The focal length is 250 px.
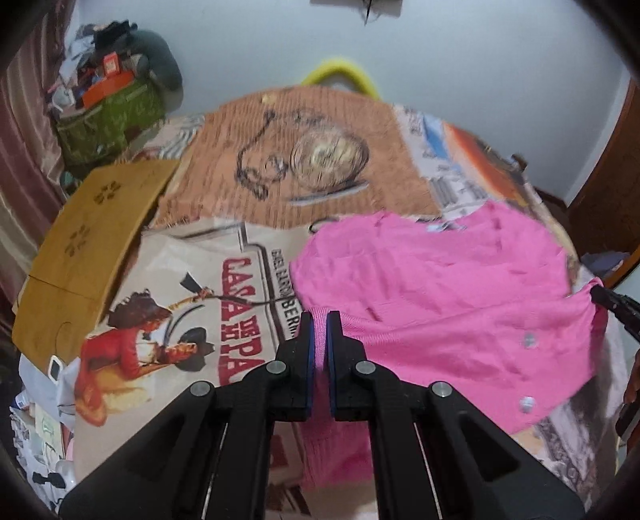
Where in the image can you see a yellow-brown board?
(92, 240)

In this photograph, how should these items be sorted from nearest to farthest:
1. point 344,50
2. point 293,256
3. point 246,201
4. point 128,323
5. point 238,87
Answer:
point 128,323 → point 293,256 → point 246,201 → point 344,50 → point 238,87

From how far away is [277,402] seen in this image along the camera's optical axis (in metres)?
0.066

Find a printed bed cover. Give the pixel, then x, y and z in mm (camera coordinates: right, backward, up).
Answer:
(192, 304), at (-137, -235, -49)

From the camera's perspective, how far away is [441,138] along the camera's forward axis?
44.9 centimetres

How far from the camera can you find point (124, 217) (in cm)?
34.5

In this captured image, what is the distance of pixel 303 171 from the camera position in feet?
1.271

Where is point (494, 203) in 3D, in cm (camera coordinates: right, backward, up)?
(24.3, -27.7, 7.8)

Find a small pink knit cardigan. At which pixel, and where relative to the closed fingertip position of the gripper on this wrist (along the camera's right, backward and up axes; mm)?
[439, 304], offset (102, -61, -4)

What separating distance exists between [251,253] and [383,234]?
6.46 inches

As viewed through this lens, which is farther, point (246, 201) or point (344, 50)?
point (344, 50)

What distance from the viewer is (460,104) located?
1014 mm

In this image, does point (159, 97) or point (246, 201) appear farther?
point (159, 97)

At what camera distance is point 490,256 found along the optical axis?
0.236 m

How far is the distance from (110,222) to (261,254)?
327 mm

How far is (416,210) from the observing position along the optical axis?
31.8 cm

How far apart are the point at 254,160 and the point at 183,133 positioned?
0.399 meters

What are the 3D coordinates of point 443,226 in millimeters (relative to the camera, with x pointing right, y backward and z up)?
(153, -279, 40)

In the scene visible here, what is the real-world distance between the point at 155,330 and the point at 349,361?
0.664ft

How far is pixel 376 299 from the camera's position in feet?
0.695
